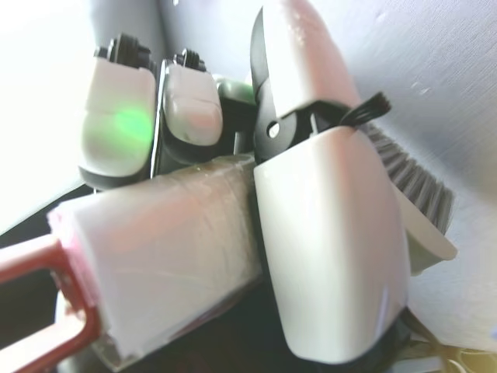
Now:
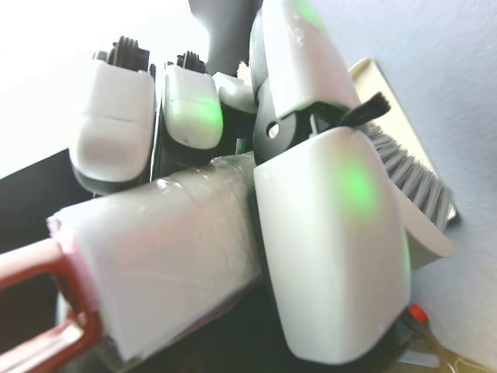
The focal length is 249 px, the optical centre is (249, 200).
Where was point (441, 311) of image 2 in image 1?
[427, 307]
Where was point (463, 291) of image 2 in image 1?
[439, 280]
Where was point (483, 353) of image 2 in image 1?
[479, 337]
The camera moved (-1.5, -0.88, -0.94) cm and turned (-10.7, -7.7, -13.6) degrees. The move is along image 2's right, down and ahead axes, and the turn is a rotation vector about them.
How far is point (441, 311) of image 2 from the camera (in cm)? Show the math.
Same point in image 1: (427, 307)
Lens distortion: too large to triangulate
Depth by eye ≈ 31.9 cm
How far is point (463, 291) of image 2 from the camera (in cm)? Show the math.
Same point in image 1: (439, 280)
Lens distortion: too large to triangulate
Depth by eye ≈ 26.7 cm
